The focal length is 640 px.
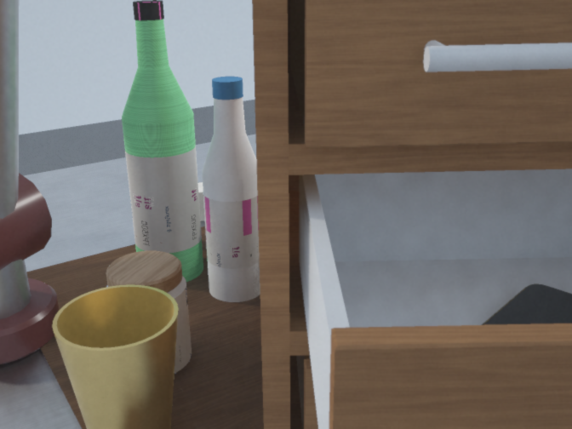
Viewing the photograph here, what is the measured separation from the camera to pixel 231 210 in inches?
25.05

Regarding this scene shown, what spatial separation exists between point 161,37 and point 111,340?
1.013ft

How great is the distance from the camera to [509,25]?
1.008 ft

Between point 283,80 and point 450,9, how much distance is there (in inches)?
3.40

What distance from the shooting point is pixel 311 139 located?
325 mm

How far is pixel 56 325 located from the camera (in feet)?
1.458

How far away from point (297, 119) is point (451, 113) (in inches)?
3.93

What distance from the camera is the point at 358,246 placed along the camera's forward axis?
458 mm

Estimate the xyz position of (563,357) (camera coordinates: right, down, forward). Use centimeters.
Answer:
(8.7, 4.5, 20.4)

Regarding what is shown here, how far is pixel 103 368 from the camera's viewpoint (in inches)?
16.70

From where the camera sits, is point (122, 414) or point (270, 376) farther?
point (122, 414)

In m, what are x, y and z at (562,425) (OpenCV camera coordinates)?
(0.091, 0.070, 0.214)

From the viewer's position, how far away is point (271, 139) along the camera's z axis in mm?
337

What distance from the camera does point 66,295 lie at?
69.1cm

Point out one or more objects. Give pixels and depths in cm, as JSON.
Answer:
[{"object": "cup", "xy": [123, 371], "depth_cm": 42.8}, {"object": "bottle", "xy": [161, 150], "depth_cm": 65.2}]

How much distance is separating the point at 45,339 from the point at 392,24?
456 mm
